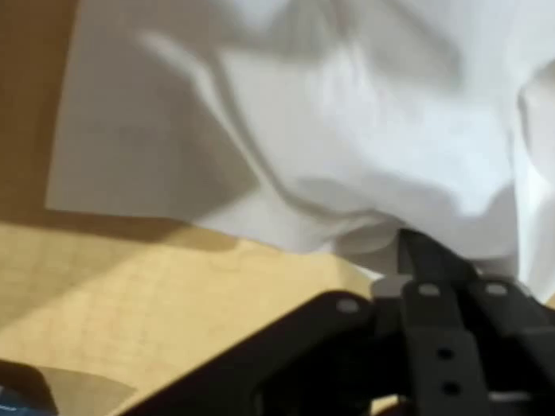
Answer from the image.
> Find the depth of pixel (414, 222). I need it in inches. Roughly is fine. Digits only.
6
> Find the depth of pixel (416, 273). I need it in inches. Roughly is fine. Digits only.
5
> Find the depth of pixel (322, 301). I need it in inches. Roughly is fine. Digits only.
5
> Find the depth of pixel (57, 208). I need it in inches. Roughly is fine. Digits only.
6
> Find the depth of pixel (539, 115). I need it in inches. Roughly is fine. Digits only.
6
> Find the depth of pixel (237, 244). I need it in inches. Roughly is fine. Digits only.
7
